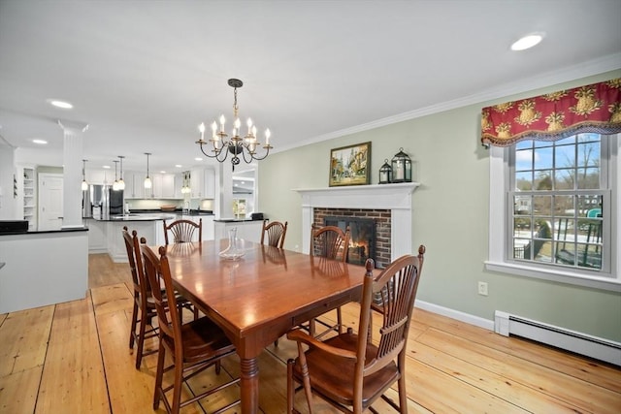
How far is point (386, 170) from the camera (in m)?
3.30
